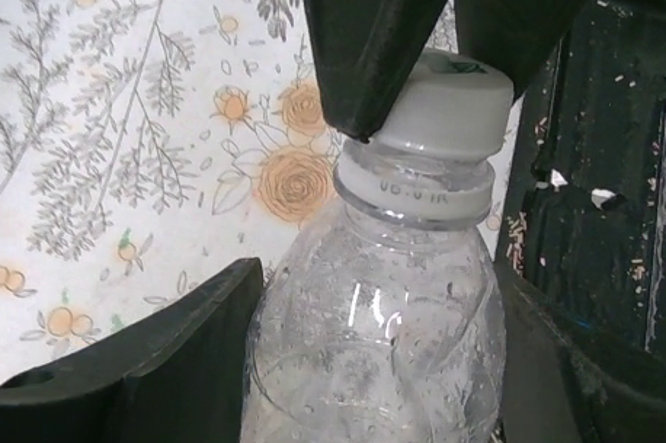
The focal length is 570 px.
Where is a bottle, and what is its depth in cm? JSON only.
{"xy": [377, 340], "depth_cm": 10.7}
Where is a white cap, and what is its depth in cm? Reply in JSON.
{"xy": [451, 111], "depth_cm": 9.4}
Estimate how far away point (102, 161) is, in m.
0.28
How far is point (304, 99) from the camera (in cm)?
30.4
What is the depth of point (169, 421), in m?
0.09
